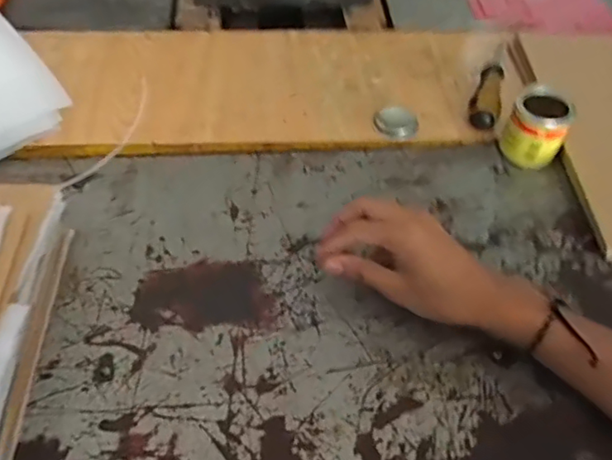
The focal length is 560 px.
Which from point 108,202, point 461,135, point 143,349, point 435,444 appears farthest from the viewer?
point 461,135

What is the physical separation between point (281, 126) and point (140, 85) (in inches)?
6.76

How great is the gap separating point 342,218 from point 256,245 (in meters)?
0.089

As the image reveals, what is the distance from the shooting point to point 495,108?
0.605 metres

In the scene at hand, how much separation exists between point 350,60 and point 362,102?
0.083m

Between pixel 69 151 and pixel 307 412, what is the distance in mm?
359

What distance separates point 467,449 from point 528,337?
0.292 ft

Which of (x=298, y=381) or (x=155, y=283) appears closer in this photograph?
(x=298, y=381)

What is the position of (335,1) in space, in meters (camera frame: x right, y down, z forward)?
(0.039, -0.302, 0.745)

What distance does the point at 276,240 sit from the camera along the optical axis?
50.8cm

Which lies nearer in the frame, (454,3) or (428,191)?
(428,191)

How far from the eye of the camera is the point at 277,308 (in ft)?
1.517

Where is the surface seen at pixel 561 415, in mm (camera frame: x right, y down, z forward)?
(190, 138, 419)

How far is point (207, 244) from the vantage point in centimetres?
50.6

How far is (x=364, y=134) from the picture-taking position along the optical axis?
595 millimetres

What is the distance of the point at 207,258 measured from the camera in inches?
19.51

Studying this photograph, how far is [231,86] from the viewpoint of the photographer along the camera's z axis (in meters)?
0.641

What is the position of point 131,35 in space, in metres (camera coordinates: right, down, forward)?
(-0.219, -0.244, 0.707)

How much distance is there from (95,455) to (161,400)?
0.181 feet

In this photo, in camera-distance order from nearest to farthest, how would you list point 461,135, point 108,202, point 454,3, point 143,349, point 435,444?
point 435,444
point 143,349
point 108,202
point 461,135
point 454,3

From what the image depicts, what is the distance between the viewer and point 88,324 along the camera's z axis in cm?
44.8

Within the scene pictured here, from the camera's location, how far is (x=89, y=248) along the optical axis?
500mm

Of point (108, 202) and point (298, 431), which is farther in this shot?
point (108, 202)
